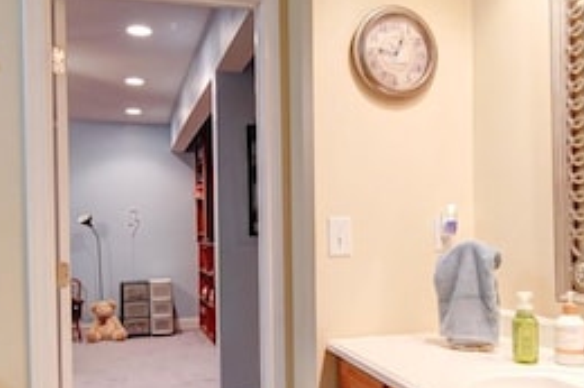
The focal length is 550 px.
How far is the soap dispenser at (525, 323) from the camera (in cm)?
140.8
